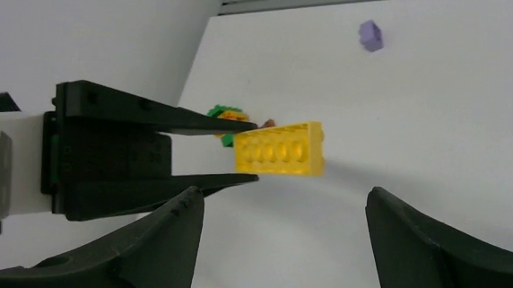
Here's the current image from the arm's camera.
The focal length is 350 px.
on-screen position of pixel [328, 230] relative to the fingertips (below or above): below
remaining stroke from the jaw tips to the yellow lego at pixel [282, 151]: 2.4 inches
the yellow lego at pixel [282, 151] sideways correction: left: 0.1 inches
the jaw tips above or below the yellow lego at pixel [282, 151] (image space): below
